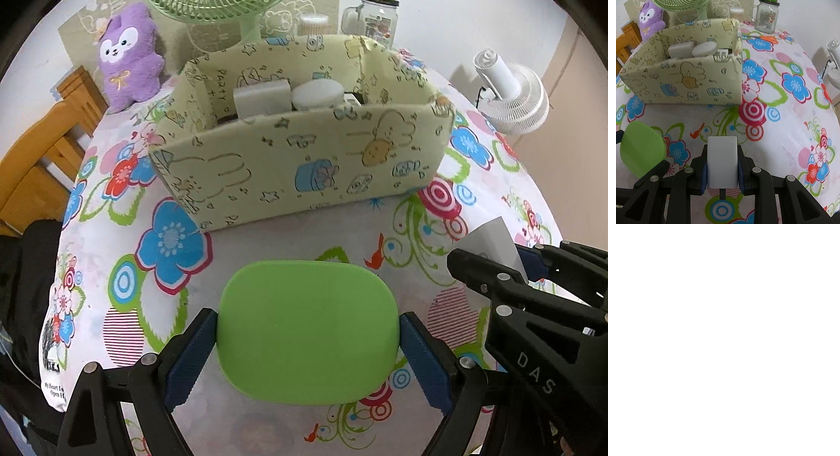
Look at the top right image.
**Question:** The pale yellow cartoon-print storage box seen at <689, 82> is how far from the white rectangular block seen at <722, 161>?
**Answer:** The distance is about 10cm.

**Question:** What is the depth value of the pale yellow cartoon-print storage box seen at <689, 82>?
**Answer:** It's 13cm away.

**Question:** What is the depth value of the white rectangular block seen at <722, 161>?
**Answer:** About 9cm.

